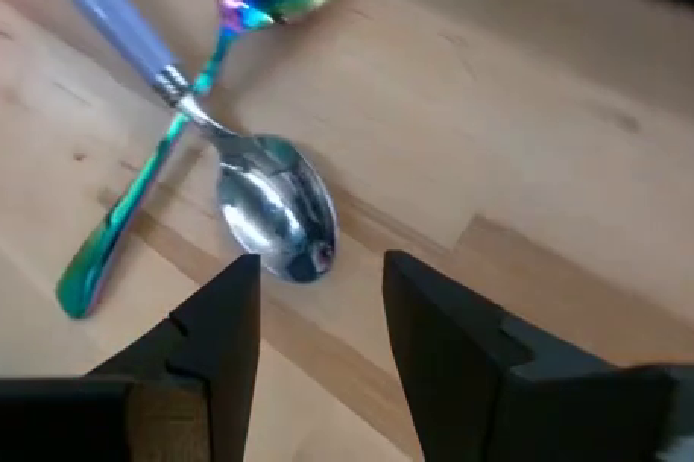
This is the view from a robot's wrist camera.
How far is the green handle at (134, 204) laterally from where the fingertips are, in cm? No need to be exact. Left by 6cm
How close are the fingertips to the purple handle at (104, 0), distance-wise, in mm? Around 123mm
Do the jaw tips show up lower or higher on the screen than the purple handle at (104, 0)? Lower
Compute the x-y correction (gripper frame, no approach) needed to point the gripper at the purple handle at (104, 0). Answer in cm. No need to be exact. Left by 7cm; up by 6cm
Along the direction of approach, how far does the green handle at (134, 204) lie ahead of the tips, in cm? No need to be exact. Around 7cm
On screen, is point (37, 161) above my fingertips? Yes
